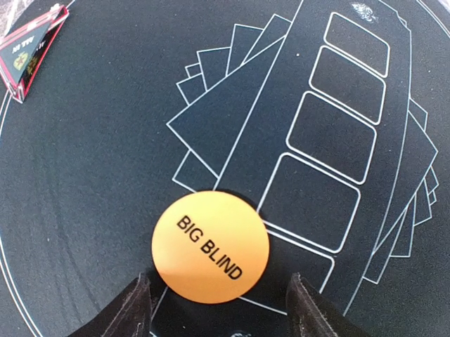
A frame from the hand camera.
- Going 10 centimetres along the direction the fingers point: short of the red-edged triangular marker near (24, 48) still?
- Nope.
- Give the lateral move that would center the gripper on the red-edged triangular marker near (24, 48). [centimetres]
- 12.6 centimetres to the left.
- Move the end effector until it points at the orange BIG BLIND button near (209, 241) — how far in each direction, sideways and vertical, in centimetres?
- 0.4 centimetres to the left; 1.9 centimetres up.
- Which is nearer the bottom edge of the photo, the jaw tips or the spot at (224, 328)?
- The spot at (224, 328).
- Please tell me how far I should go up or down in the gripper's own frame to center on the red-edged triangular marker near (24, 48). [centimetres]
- 11.1 centimetres up.
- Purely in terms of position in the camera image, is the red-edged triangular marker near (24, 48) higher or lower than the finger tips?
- Higher.
